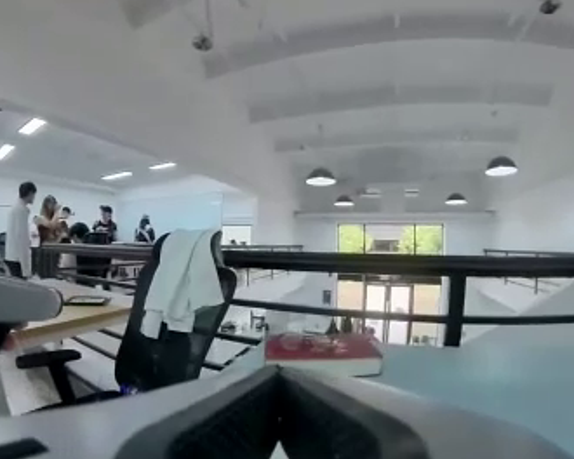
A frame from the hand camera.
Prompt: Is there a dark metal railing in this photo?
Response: Yes, a dark railing runs across the scene.

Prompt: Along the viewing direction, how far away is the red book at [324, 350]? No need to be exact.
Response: 0.6 meters

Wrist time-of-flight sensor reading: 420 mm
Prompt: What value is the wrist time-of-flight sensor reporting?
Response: 420 mm

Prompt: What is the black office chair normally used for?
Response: It is used for sitting on, usually while working at a desk.

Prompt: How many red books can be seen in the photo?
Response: Just one

